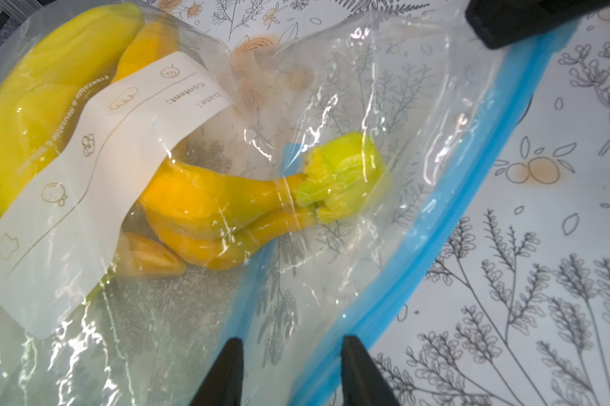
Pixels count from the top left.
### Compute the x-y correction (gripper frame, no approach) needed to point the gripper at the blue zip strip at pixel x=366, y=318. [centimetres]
3.5 cm right, then 2.8 cm down

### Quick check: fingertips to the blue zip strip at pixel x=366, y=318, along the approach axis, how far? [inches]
1.3 in

